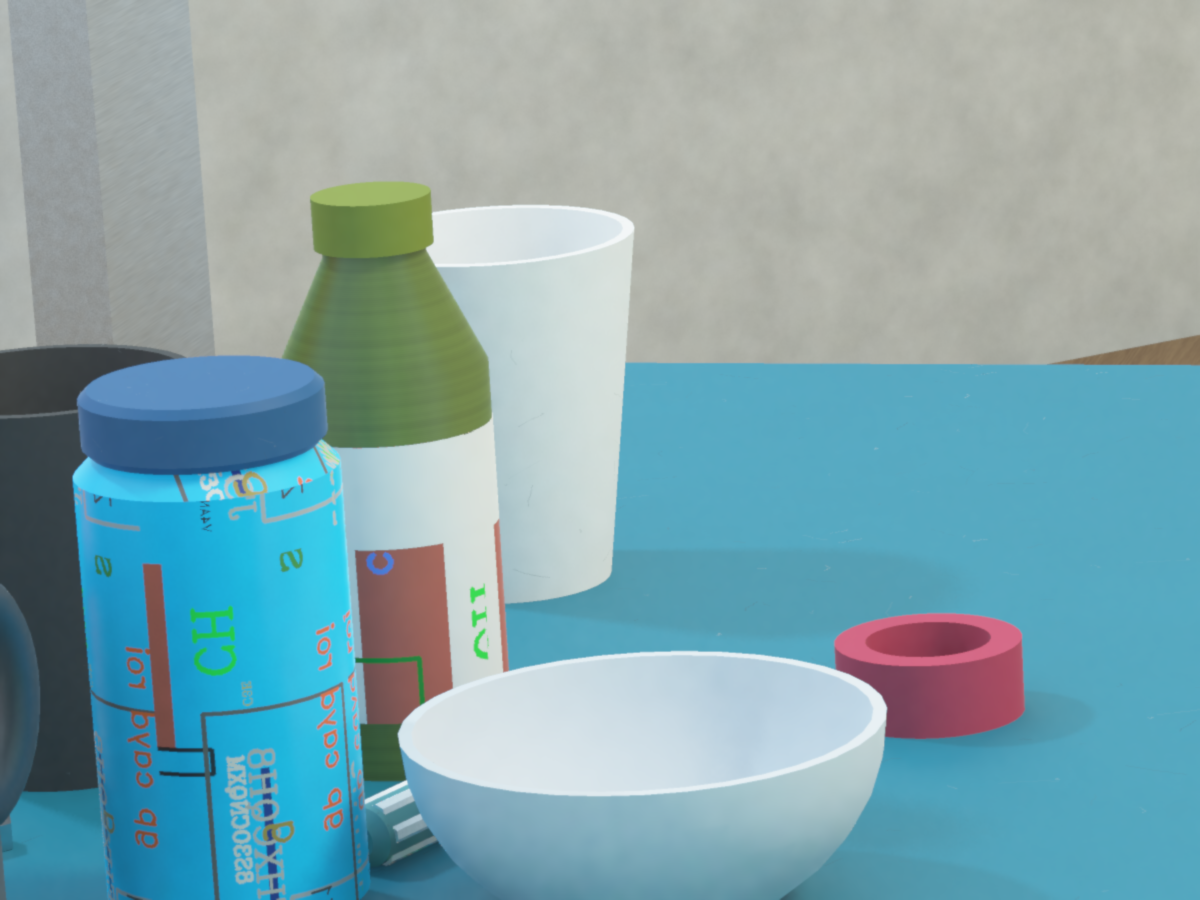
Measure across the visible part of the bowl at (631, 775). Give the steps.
Physical size ≈ 10.6 cm
Endpoints: (406, 775), (876, 775)
Size in pixels = 876 - 406 = 470 px
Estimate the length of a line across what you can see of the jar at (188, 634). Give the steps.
Physical size ≈ 6.0 cm
Endpoints: (86, 641), (351, 623)
Size in pixels = √((351 - 86)² + (641 - 623)²) = 266 px
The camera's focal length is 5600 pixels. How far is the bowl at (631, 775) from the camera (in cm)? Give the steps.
Depth = focal length · physical size / size in pixels = 5600 · 10.6 / 470 = 126.3 cm
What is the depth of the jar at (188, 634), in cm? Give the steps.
Depth = focal length · physical size / size in pixels = 5600 · 6.0 / 266 = 126.3 cm
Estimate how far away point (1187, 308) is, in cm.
465.6
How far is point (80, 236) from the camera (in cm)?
361.8
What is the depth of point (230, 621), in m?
1.252
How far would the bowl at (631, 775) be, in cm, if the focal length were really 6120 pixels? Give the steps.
Depth = focal length · physical size / size in pixels = 6120 · 10.6 / 470 = 138.0 cm
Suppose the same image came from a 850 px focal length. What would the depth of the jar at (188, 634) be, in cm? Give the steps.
Depth = focal length · physical size / size in pixels = 850 · 6.0 / 266 = 19.2 cm
